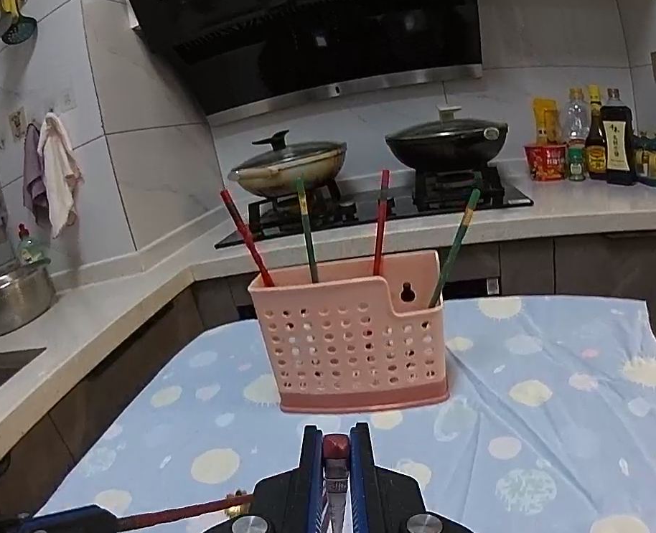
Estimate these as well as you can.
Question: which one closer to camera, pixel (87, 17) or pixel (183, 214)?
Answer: pixel (87, 17)

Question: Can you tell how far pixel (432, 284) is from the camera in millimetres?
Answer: 453

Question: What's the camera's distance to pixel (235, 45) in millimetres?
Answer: 1195

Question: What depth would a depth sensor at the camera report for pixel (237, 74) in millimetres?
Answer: 1281

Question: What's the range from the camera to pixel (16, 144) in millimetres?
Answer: 992

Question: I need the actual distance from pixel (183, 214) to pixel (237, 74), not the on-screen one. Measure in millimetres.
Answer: 467

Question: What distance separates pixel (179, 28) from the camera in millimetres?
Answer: 1052

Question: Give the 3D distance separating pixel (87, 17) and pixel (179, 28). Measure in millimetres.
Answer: 266

